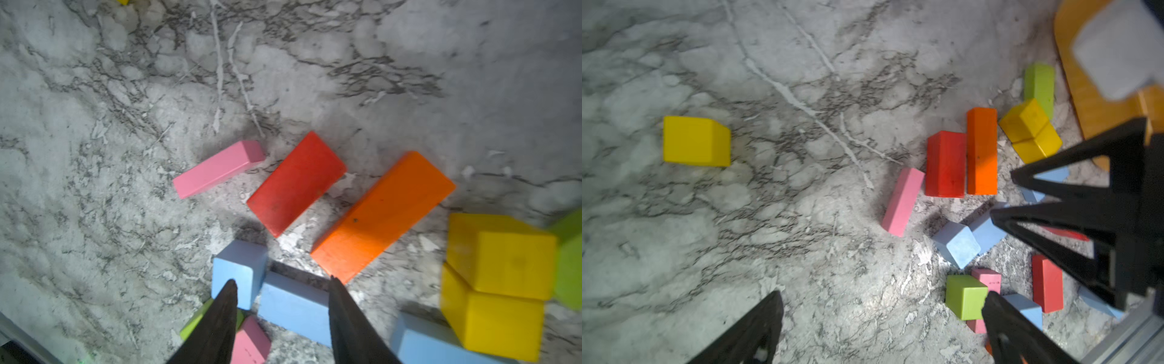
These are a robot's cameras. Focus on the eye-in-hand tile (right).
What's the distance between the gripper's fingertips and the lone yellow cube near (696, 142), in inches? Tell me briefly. About 6 inches.
